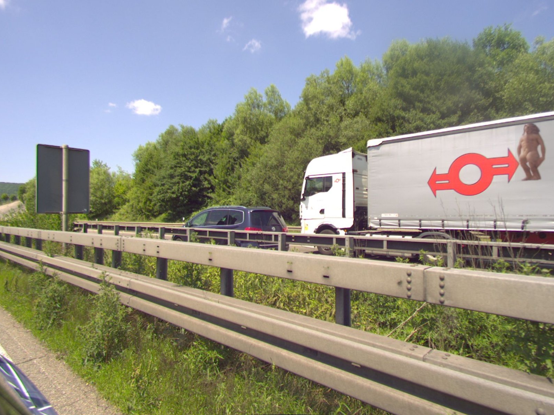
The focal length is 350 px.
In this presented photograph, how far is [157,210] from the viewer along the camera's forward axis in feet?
146

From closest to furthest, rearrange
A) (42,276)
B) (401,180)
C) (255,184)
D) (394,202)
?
1. (42,276)
2. (394,202)
3. (401,180)
4. (255,184)

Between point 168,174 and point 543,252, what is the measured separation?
42886 millimetres

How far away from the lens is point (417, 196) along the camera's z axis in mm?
12776

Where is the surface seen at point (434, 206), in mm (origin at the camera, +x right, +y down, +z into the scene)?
(4647, -12, 9997)

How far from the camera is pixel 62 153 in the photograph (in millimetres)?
10818

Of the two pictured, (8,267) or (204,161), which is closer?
(8,267)

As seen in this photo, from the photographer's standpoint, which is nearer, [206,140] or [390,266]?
[390,266]

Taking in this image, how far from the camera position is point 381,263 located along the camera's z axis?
10.7 meters

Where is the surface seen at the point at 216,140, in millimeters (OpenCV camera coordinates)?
(-8347, -9027, 48204)

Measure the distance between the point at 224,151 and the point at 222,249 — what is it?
37.2m

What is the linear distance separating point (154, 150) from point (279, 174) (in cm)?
3908

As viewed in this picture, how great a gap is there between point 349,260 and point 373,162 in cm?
330

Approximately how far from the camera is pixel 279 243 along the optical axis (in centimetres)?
559

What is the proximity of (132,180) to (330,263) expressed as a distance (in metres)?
53.7

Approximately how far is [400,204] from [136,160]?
211ft

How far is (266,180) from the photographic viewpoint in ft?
109

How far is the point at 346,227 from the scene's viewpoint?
1210 centimetres

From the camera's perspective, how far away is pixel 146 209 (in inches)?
1963

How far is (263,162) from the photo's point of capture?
31899mm

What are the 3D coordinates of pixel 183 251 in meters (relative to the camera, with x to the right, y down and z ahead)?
(-1.96, 0.91, 7.37)

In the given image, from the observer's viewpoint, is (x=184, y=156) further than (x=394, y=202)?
Yes

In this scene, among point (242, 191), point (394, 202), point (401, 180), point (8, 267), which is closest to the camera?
point (8, 267)
